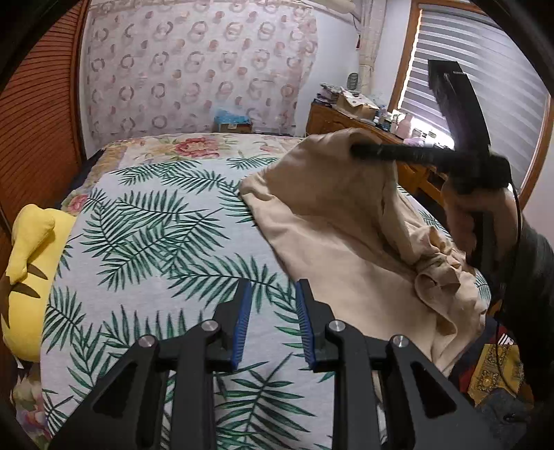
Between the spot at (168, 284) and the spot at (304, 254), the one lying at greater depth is the spot at (304, 254).
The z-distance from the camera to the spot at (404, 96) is 1439mm.
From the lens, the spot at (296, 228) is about 261mm away.
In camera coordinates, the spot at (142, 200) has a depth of 274mm.
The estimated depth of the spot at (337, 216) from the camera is 271mm.
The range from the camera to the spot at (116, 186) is 291mm.
